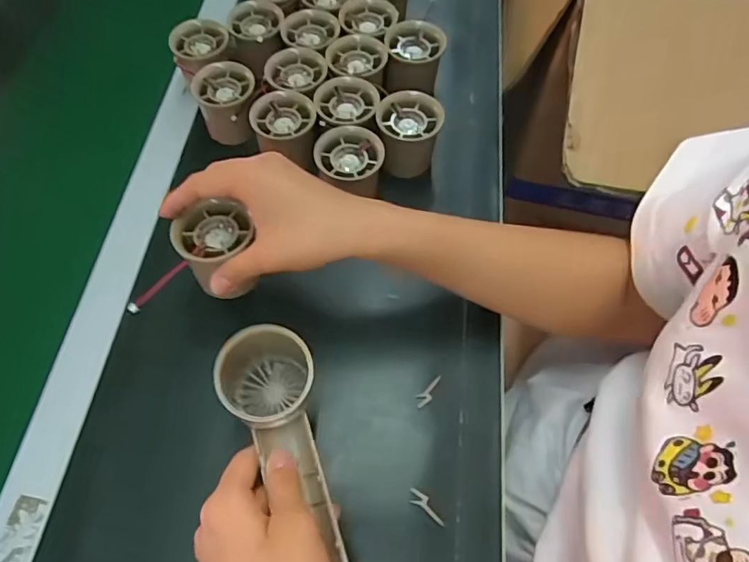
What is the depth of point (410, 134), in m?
0.43
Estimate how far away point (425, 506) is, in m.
0.34
